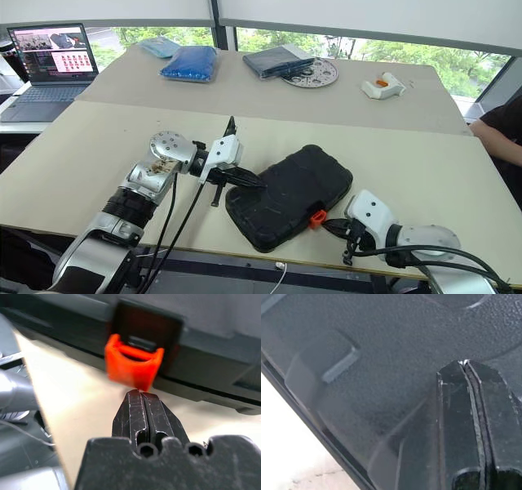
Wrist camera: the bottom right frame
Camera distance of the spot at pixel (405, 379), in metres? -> 0.125
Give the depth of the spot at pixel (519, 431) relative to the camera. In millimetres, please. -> 67
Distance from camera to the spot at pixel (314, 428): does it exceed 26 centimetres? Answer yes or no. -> no
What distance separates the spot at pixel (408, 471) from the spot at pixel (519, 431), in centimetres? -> 2.3
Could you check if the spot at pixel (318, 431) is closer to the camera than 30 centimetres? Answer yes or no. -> yes
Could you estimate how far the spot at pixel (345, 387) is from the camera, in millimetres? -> 134
